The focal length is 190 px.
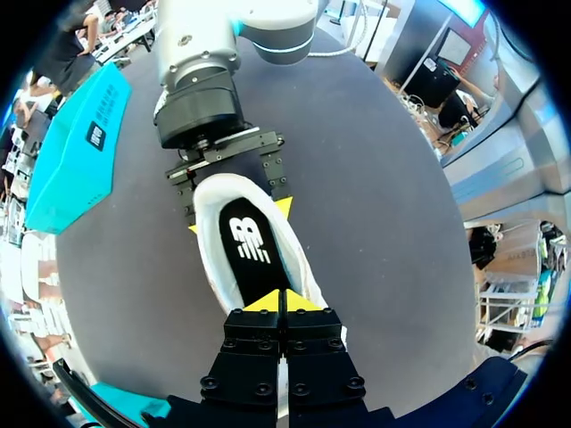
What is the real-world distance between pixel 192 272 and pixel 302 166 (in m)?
0.216

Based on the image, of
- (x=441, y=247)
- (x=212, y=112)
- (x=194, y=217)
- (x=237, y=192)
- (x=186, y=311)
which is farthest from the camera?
(x=441, y=247)

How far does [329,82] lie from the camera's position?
31.3 cm

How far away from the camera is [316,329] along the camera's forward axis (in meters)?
0.072

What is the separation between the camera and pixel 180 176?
0.601 feet

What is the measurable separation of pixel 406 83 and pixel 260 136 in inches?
72.26

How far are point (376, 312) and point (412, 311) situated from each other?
0.242 feet

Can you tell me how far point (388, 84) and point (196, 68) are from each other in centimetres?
207.9

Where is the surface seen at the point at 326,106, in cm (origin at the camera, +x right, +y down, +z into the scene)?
(7.7, -20.4, 29.6)

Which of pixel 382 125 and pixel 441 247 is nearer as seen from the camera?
pixel 441 247

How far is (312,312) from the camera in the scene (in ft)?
0.279

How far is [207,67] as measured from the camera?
0.424 ft

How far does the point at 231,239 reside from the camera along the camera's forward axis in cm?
18.9

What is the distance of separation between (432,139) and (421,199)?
1577 mm

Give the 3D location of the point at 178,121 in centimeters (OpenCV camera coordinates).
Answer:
(-7.1, -6.5, 10.1)

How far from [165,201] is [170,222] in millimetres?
35

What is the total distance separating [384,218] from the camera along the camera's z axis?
0.254 m

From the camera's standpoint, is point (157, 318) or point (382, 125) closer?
point (157, 318)

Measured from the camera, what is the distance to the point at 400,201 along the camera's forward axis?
0.858 feet

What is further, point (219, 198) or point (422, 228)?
point (422, 228)

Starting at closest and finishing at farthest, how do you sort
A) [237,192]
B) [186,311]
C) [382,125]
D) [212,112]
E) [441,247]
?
[212,112]
[237,192]
[186,311]
[441,247]
[382,125]

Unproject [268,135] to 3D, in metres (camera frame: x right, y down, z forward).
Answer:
(-0.015, -0.081, 0.170)

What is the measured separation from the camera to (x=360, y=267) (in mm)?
238
